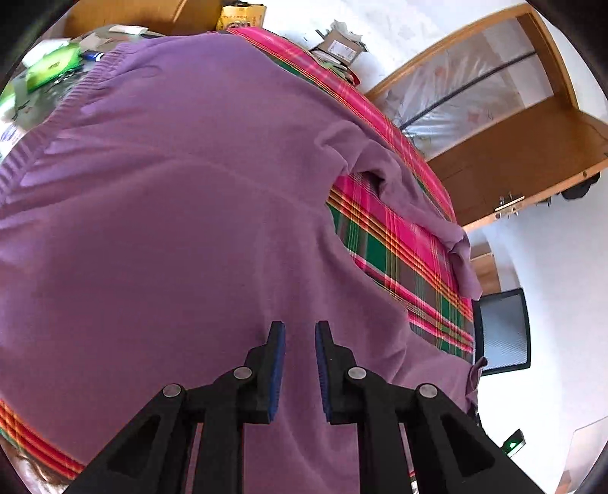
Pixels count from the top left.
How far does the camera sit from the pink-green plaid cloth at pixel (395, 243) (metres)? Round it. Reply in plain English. It's 0.28 m away.
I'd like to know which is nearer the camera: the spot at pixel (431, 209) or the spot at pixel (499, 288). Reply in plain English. The spot at pixel (431, 209) is nearer.
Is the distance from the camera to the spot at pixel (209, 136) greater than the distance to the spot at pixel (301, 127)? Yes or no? no
